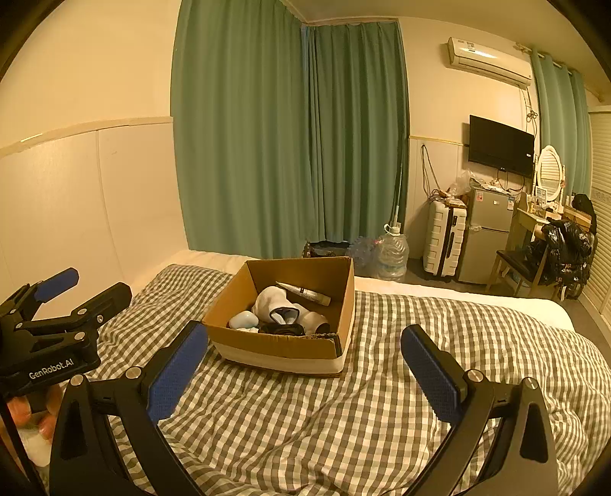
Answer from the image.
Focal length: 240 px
[request] Which of these is closer to the viewer: the green-checked duvet near (344, 420) or point (291, 111)? Reply in plain English.
[reply] Between the green-checked duvet near (344, 420) and point (291, 111), the one that comes first in depth is the green-checked duvet near (344, 420).
[request] What margin of depth does point (374, 238) have over point (260, 207) (cm)? No need to be exact. Reply in plain English.
[reply] From the camera, point (374, 238) is more distant than point (260, 207) by 76 centimeters.
[request] Next, the distance between point (482, 241) and the green-checked duvet near (344, 420). [cm] No need to be exact. Reply in plain English.
[reply] The direct distance between point (482, 241) and the green-checked duvet near (344, 420) works out to 188 centimeters.
